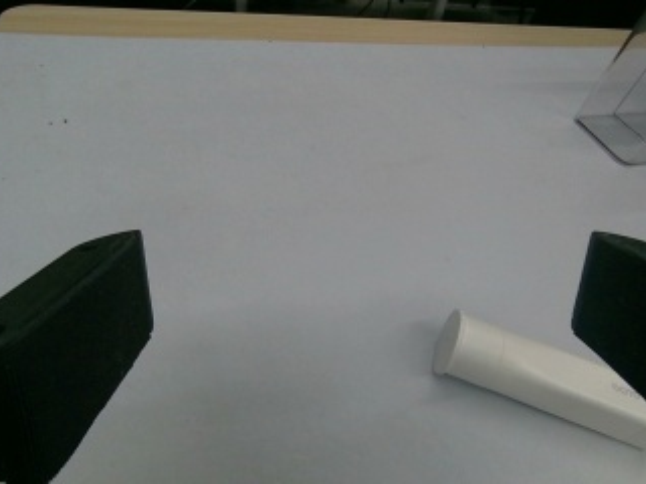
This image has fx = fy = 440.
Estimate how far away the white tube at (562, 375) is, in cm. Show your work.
Real size ≈ 2.4 cm
Edges: (549, 411), (570, 355)
Apparent size = √((570 − 549)² + (411 − 355)²) = 60 px
Distance from the camera = focal length × real size / apparent size = 440 × 2.4 / 60 = 17.6 cm
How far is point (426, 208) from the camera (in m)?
0.247
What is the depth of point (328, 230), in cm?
22.5
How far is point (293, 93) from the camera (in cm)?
30.4
